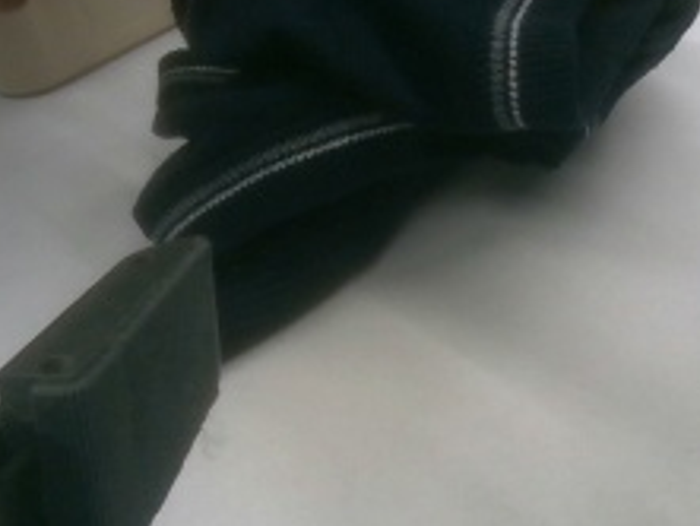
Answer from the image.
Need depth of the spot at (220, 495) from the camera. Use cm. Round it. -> approximately 21 centimeters
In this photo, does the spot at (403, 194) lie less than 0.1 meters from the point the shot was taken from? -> no
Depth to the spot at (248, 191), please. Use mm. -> approximately 239 millimeters
